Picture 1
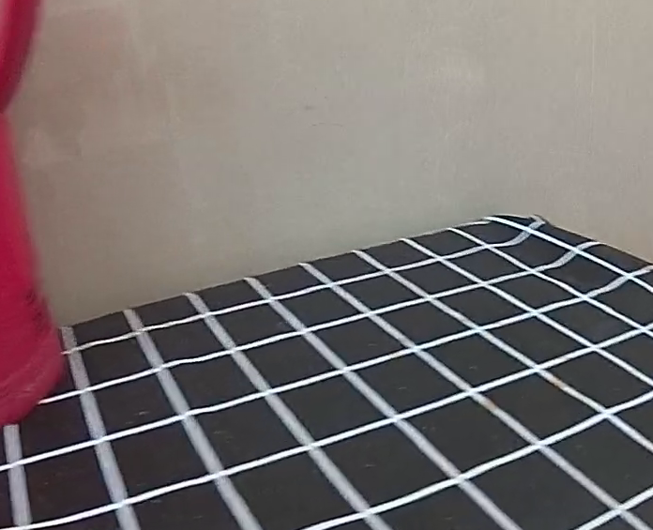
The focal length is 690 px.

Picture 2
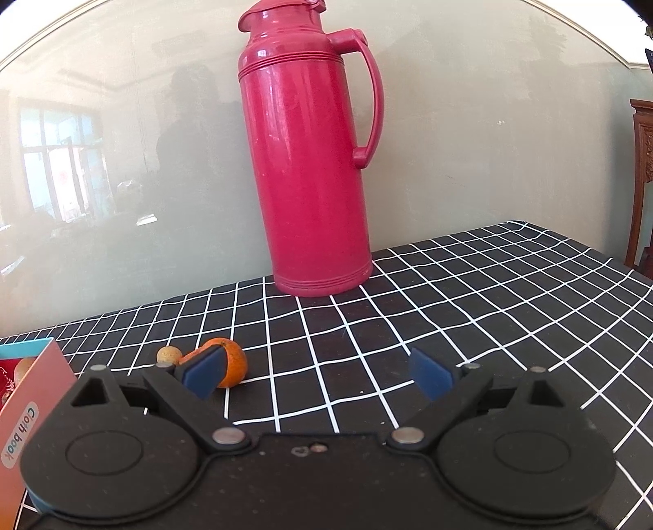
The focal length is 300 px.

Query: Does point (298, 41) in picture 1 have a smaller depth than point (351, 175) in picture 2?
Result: no
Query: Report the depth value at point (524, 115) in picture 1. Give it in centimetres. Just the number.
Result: 53.6
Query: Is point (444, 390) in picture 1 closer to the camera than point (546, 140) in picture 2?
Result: yes
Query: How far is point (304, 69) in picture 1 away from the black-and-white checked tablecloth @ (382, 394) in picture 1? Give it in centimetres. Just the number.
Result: 23.6
